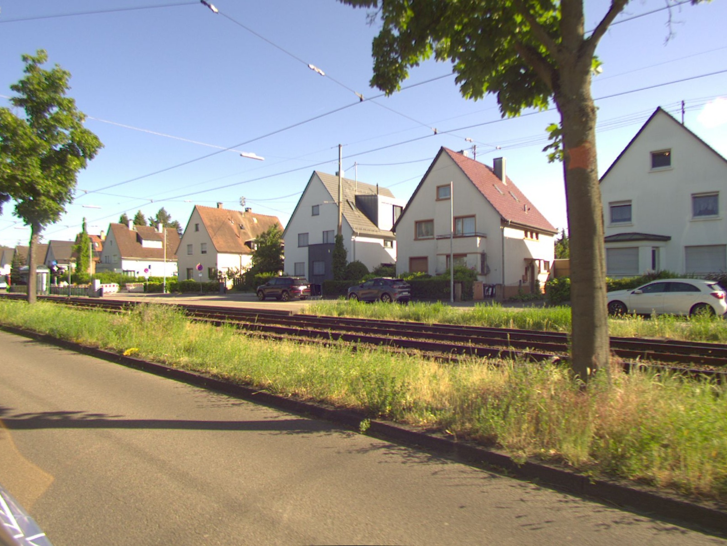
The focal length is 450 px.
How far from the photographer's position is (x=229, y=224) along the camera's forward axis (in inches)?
2376

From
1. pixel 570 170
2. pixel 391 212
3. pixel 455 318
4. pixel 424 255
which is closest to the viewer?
pixel 570 170

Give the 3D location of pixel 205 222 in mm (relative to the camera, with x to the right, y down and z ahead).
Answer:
(-20122, -6248, 57474)

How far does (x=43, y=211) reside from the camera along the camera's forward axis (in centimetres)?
1672

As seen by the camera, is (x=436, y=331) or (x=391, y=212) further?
(x=391, y=212)

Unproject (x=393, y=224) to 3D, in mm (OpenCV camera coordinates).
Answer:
(2492, -3830, 37216)

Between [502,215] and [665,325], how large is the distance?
2063 cm

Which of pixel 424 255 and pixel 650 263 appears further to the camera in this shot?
pixel 424 255

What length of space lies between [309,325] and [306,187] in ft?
103

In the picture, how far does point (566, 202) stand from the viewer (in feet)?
15.1

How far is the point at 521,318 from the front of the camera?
13242 millimetres

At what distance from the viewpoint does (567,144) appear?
4.55 m

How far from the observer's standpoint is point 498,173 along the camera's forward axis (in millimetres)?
39274

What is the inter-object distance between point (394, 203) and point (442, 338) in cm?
3562

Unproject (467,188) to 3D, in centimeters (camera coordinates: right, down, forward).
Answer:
(756, -599, 3305)

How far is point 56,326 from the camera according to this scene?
1097 cm

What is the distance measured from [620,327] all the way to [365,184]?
39.5 metres

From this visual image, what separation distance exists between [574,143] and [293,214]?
4203 centimetres

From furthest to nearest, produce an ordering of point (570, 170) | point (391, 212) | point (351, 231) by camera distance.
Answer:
point (391, 212) → point (351, 231) → point (570, 170)

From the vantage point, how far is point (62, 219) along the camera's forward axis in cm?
1949

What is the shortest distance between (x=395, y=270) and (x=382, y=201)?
8.50m

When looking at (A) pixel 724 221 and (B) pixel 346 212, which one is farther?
(B) pixel 346 212

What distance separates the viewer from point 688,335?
10.2 meters
